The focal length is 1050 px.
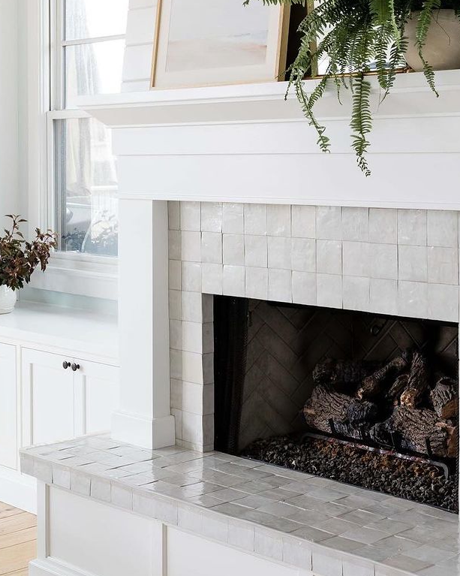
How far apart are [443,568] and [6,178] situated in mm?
3013

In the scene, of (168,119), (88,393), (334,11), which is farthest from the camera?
(88,393)

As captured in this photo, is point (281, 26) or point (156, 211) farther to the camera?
point (156, 211)

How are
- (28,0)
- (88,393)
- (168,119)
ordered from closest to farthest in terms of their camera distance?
(168,119), (88,393), (28,0)

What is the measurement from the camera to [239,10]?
2.93 m

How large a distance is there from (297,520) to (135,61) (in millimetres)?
1516

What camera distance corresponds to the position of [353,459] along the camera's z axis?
3.14 m

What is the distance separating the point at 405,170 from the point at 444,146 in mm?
134

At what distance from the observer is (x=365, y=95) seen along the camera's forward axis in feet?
7.97

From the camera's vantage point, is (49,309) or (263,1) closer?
(263,1)

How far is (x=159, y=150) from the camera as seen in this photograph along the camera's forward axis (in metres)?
3.22

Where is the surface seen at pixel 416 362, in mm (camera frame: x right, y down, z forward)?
(527, 209, 3019)

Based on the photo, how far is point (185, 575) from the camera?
2887mm

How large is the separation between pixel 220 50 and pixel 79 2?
175cm

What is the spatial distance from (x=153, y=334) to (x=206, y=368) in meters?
0.20

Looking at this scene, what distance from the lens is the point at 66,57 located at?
4.59m

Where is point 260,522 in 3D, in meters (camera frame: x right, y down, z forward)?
(0.08, 0.58, 2.67)

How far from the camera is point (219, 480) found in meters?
3.02

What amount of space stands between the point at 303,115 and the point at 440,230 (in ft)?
1.53

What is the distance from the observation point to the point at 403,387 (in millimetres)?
3063

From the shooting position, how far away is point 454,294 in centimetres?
263

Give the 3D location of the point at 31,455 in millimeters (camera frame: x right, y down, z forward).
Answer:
(-616, 519, 3278)

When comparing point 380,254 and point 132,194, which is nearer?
point 380,254
